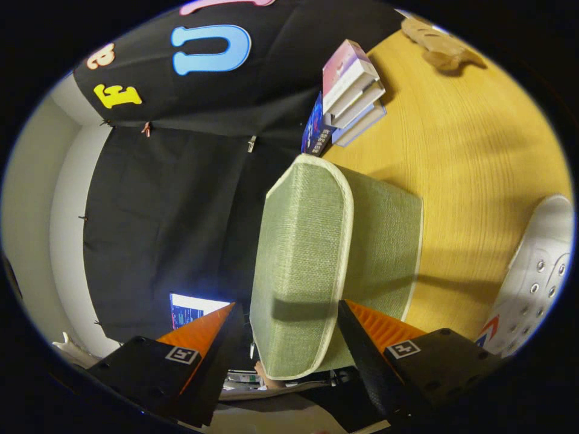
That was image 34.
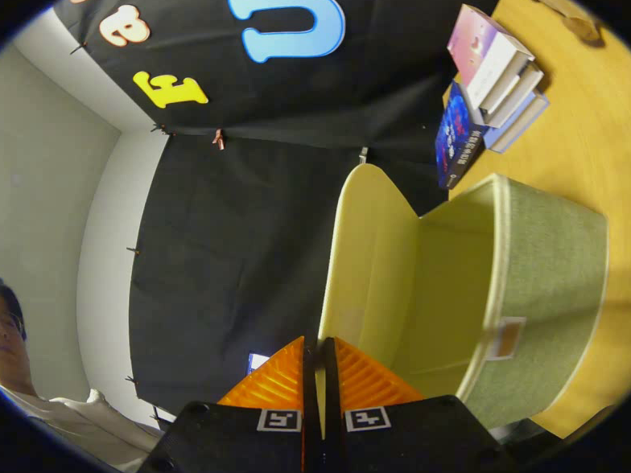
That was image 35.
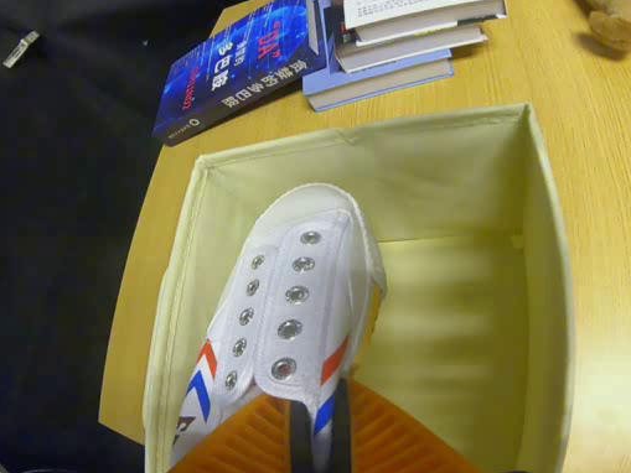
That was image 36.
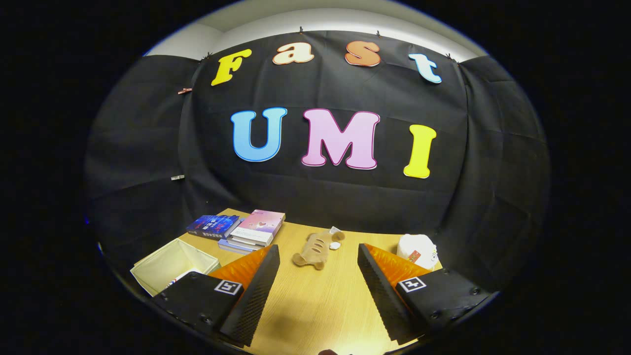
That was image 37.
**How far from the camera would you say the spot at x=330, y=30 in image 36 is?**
399 mm

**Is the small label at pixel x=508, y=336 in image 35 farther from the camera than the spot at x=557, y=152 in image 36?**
No

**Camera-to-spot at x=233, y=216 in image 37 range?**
664 mm

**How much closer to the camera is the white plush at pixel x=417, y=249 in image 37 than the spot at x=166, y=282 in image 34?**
518 mm

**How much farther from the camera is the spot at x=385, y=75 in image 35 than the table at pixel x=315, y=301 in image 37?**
322 mm

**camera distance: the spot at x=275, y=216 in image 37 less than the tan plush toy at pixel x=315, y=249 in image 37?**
No

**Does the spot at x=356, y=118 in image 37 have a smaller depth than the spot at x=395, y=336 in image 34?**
No

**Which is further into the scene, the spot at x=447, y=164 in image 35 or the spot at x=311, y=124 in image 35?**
The spot at x=311, y=124 in image 35

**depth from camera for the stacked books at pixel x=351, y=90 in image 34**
252 mm

